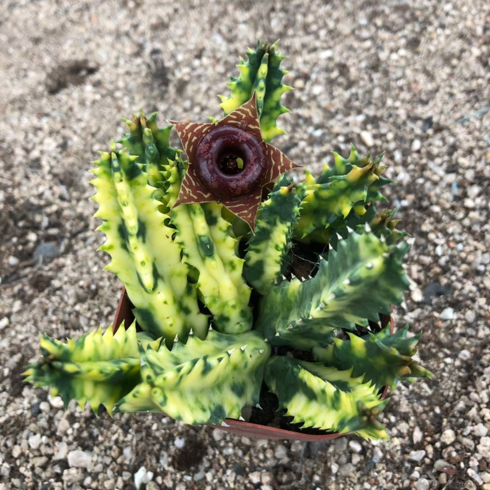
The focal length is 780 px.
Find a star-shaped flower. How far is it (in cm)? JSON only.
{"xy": [230, 162], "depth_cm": 26.4}
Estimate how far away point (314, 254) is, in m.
0.32
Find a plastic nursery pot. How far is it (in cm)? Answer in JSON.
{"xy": [240, 424], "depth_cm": 28.2}
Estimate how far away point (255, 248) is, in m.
0.28
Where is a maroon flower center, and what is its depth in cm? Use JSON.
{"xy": [230, 161], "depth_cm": 26.4}
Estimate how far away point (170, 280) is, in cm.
28.6
